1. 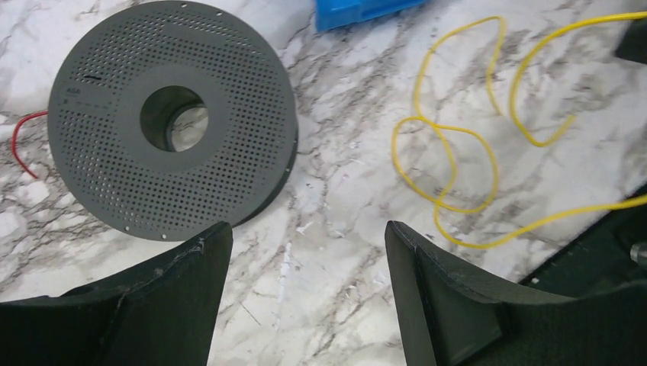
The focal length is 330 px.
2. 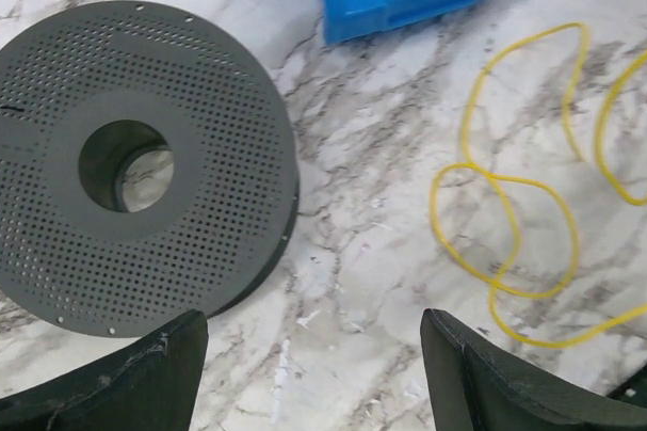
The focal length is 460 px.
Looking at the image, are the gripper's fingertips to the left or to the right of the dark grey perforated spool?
right
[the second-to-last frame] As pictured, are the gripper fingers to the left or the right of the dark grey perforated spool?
right
